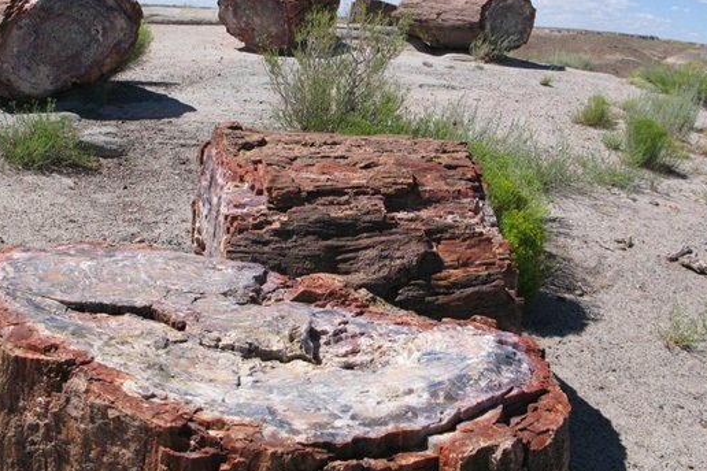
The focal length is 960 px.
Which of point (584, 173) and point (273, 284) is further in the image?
point (584, 173)

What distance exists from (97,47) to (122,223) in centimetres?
417

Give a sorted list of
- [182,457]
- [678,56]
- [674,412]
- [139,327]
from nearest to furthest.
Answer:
[182,457]
[139,327]
[674,412]
[678,56]

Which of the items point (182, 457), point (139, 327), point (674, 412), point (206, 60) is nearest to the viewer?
point (182, 457)

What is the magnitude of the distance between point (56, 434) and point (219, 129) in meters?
3.00

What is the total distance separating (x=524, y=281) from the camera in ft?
20.9

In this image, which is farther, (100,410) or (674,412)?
(674,412)

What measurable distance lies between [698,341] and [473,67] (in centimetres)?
1023

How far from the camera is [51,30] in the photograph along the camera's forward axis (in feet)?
34.0

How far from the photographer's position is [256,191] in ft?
15.6

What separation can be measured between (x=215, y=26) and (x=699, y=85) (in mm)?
9068

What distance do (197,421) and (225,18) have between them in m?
13.9

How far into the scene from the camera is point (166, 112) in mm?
10532

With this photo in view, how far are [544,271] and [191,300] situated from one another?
14.4ft

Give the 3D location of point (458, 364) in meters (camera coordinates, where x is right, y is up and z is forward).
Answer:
(0.30, -0.37, 2.72)

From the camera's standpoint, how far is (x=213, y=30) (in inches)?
702

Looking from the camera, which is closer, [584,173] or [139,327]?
[139,327]

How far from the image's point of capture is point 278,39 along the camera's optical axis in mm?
15191

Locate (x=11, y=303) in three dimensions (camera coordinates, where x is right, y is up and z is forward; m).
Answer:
(-1.00, -0.20, 2.84)

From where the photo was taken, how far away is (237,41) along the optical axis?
16538 mm

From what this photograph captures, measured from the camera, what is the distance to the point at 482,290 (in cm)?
482

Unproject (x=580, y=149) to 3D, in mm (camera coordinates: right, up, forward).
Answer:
(2719, 1027, 11472)

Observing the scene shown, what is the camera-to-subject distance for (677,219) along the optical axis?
9.34 meters
